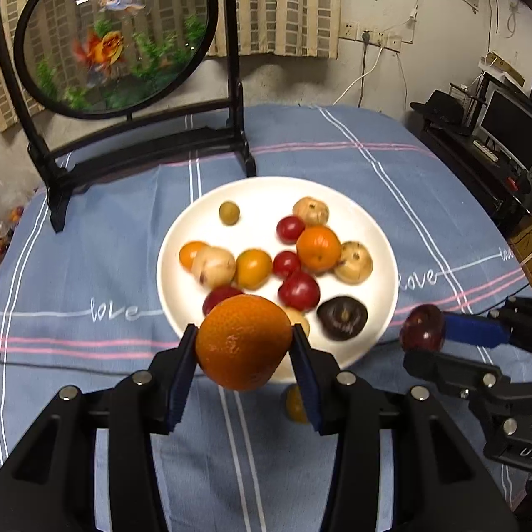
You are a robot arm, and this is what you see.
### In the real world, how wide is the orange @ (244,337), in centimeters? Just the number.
4

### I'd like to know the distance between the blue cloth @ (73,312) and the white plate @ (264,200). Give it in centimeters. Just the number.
28

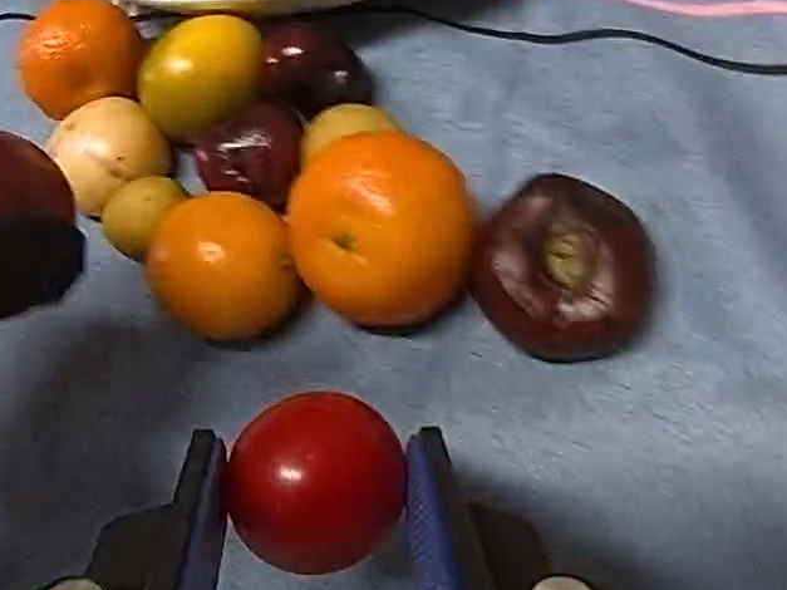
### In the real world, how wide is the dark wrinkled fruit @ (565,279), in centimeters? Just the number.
4

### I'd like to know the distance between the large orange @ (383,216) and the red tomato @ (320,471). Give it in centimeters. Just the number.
7

